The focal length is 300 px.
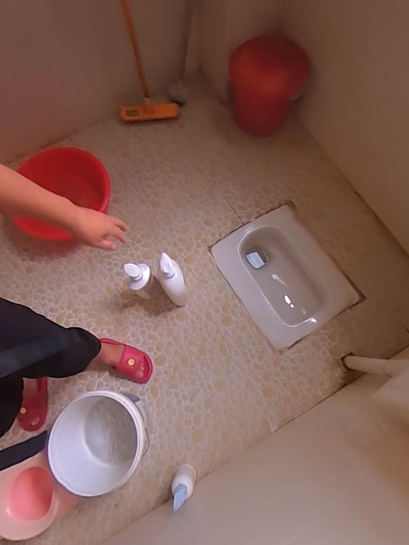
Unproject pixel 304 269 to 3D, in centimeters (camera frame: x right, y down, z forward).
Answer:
(41.9, -1.4, 126.8)

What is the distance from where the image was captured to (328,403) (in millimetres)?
1045

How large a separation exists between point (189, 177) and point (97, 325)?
71.7 centimetres

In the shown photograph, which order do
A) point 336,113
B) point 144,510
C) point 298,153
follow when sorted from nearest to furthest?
1. point 144,510
2. point 336,113
3. point 298,153

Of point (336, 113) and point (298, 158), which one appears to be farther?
point (298, 158)

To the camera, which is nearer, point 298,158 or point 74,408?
point 74,408

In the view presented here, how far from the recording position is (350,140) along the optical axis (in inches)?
46.44

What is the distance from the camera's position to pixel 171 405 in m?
1.092

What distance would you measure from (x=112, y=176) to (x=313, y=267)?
93.0cm

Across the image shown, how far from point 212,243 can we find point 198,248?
0.062m

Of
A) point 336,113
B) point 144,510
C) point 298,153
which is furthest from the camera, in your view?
point 298,153

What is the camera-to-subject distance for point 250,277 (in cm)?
121.6

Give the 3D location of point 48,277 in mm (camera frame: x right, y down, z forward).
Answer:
(-635, 22, 1238)

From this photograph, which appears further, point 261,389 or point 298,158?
point 298,158

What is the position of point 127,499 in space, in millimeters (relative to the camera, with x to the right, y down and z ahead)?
(-255, 749, 1004)

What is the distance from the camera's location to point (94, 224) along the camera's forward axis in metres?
0.541

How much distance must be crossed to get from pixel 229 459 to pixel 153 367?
0.402m

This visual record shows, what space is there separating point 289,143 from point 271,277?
0.579 meters

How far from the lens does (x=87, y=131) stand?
4.495ft

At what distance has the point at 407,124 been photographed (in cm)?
103.5

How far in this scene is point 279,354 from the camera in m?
1.135

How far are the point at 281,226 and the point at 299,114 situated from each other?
0.456 m

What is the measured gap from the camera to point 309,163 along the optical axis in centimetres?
127.9
